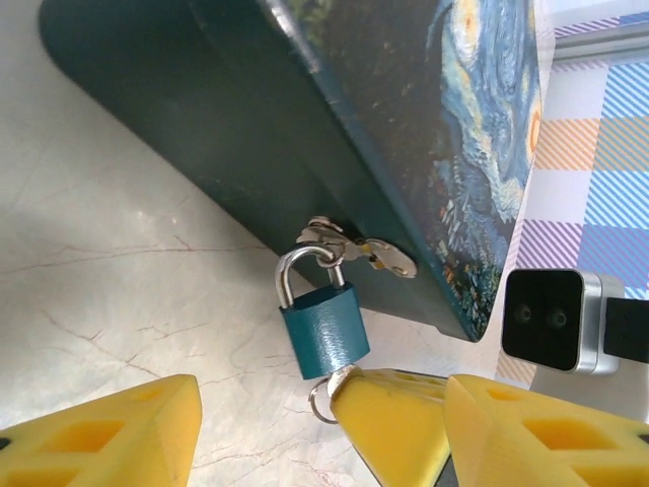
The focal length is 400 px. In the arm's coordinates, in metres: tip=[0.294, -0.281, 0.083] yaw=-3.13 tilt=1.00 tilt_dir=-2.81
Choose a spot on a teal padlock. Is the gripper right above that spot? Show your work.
Teal padlock: pixel (322, 329)
Spot straight below the gripper: (158, 334)
Error right in the picture: about 0.024 m
Error up in the picture: about 0.005 m
Picture right, in the arm's axes = (cos(yaw), sin(yaw)) = (cos(-3.13), sin(-3.13)) = (-1.000, -0.012)
Picture up, in the arm's axes = (-sin(yaw), cos(yaw)) = (0.012, -1.000)
Move = error right * picture right + error up * picture up = 0.024 * (-1.000, -0.012) + 0.005 * (0.012, -1.000) = (-0.024, -0.005) m
New position = tip + move = (0.294, -0.281) + (-0.024, -0.005) = (0.270, -0.286) m
Distance to move = sqrt((-0.024)^2 + (-0.005)^2) = 0.025 m
Lined up (within 0.02 m)? 0.025 >= 0.02, so no
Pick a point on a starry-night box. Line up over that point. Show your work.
Starry-night box: pixel (406, 133)
Spot straight below the gripper: (158, 334)
Error right in the picture: about 0.015 m
Error up in the picture: about 0.060 m
Picture right, in the arm's axes = (cos(yaw), sin(yaw)) = (cos(-3.13), sin(-3.13)) = (-1.000, -0.012)
Picture up, in the arm's axes = (-sin(yaw), cos(yaw)) = (0.012, -1.000)
Move = error right * picture right + error up * picture up = 0.015 * (-1.000, -0.012) + 0.060 * (0.012, -1.000) = (-0.014, -0.060) m
New position = tip + move = (0.294, -0.281) + (-0.014, -0.060) = (0.280, -0.341) m
Distance to move = sqrt((-0.014)^2 + (-0.060)^2) = 0.062 m
Lined up already (within 0.02 m)? 0.062 >= 0.02, so no
